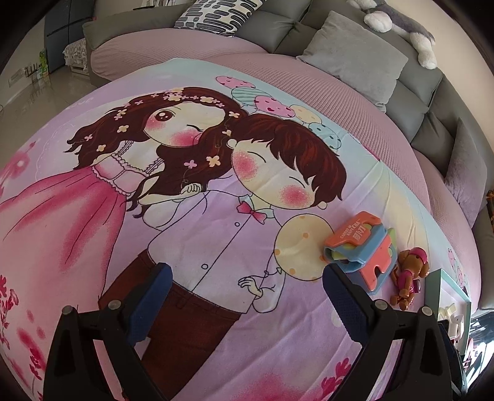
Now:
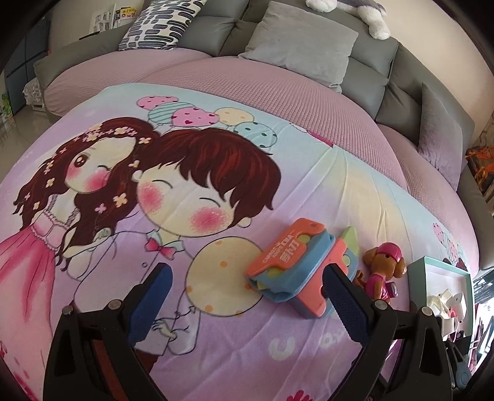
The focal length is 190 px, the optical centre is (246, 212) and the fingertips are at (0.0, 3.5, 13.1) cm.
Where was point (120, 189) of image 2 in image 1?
[213, 151]
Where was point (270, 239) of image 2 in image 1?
[339, 223]
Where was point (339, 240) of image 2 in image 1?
[387, 234]
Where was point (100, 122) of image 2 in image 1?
[180, 87]
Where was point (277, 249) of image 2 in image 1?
[349, 230]
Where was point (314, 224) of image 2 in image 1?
[373, 217]
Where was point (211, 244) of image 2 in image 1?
[296, 217]
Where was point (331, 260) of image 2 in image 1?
[381, 248]
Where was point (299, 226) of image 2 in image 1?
[363, 216]
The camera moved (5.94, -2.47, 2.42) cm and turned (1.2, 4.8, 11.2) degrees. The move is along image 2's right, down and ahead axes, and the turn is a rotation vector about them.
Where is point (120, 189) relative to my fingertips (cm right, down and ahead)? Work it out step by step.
In image 1: (213, 151)
Lens distortion: too large to triangulate
Depth by eye ≈ 14.5 cm
Right of the camera ≈ -11.5 cm
Down from the camera ≈ -2.1 cm
Offset = (right, down, depth) - fingertips = (-11.5, -2.1, 14.5) - (0.0, 3.5, 13.1) = (-11.5, -5.6, 1.4) cm
Is that point where the fingertips would close? no
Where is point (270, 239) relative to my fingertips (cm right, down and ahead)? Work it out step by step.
In image 1: (339, 223)
Lens distortion: too large to triangulate
Depth by eye ≈ 15.7 cm
Right of the camera = (x - centre x) × depth / focal length = (270 - 246) × 15.7 / 190 = 2.0 cm
Down from the camera = (y - centre y) × depth / focal length = (239 - 212) × 15.7 / 190 = 2.2 cm
Offset = (right, down, depth) - fingertips = (2.0, 2.2, 15.7) - (0.0, 3.5, 13.1) = (2.0, -1.3, 2.6) cm
Is that point where the fingertips would close? no
